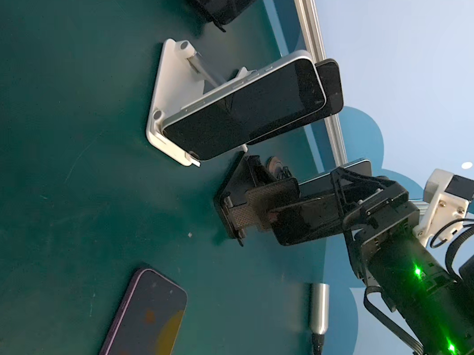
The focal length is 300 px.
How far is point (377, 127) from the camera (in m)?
0.793
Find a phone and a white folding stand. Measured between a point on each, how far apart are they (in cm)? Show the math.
Phone: at (254, 105), depth ~ 26.6 cm
White folding stand: at (182, 71), depth ~ 30.8 cm
Difference across the image ~ 8.9 cm
Depth difference = 30.8 - 26.6 = 4.2 cm
Straight-line distance = sqrt(difference across the image**2 + depth difference**2) = sqrt(8.9**2 + 4.2**2) = 9.8 cm
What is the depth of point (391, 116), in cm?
75.5
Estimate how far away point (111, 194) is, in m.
0.237
